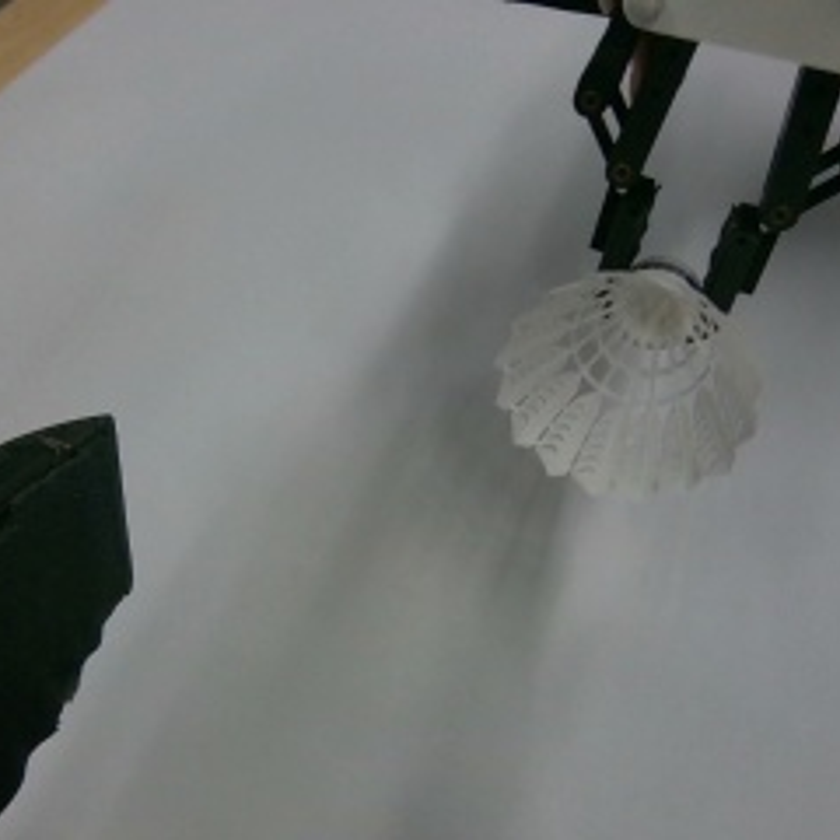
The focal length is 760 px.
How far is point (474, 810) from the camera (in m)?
0.223
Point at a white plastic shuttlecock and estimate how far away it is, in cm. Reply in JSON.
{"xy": [596, 341], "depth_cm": 22.8}
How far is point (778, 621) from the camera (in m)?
0.255
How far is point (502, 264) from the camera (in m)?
0.349
